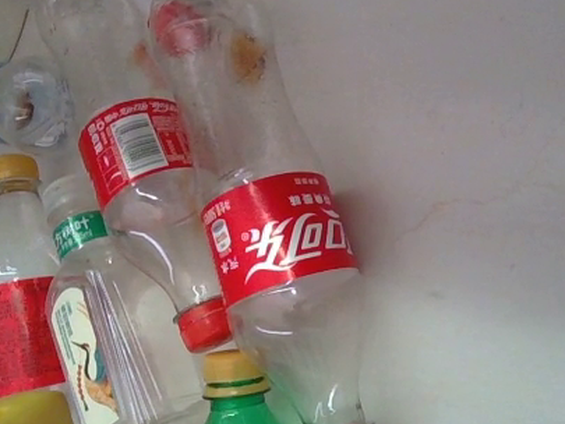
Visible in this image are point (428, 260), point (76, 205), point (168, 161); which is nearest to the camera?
point (428, 260)

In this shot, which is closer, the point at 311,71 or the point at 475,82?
the point at 475,82

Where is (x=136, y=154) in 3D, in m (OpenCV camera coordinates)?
(-0.072, -0.028, 0.275)

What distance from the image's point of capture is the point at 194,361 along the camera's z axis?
0.289m

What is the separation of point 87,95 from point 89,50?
3.0cm

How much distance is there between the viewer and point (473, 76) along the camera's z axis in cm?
23.8

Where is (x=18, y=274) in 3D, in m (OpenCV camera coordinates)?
(-0.156, 0.037, 0.333)

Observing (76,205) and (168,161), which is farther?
(76,205)

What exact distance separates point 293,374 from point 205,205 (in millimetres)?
82

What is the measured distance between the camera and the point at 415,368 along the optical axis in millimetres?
243

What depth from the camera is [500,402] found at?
0.220 meters

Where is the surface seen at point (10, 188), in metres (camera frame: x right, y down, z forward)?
(-0.177, -0.015, 0.369)

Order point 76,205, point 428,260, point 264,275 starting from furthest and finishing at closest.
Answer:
point 76,205
point 428,260
point 264,275

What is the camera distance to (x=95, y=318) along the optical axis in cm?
28.4

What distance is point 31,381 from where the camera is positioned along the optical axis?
1.025ft

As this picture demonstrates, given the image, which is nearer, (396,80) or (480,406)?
(480,406)

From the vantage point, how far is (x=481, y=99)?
9.24 inches

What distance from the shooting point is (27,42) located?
43.8 centimetres

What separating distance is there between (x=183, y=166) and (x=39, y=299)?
0.418 ft

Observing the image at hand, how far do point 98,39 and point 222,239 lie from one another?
0.158m

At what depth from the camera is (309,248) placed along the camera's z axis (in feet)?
0.728

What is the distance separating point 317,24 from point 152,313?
17.4cm

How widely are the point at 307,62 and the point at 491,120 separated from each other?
4.10 inches
